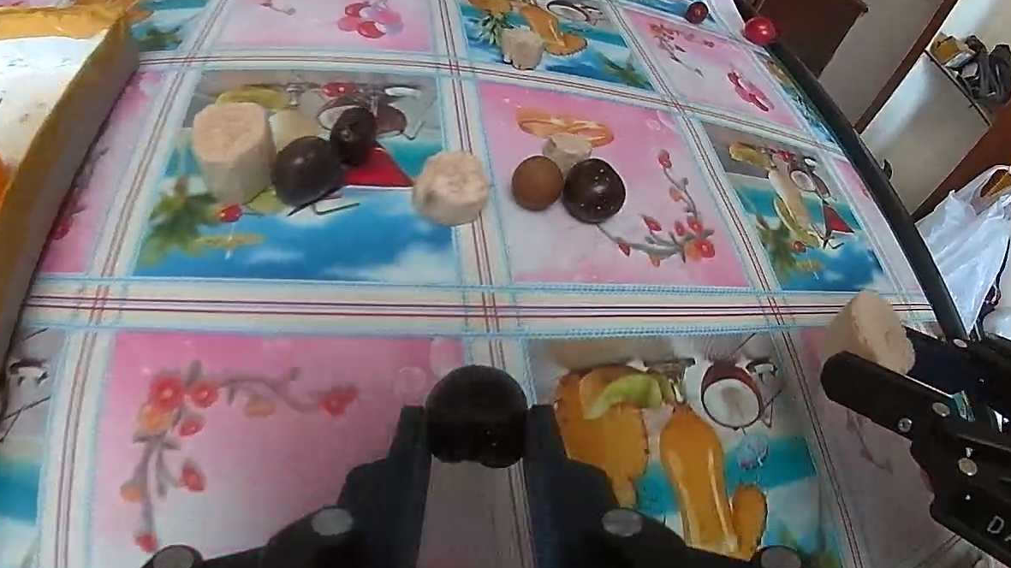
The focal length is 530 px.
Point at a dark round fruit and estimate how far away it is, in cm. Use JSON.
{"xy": [593, 188], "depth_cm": 21.1}
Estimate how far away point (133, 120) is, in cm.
20.1
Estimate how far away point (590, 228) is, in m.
0.223
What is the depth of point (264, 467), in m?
0.140
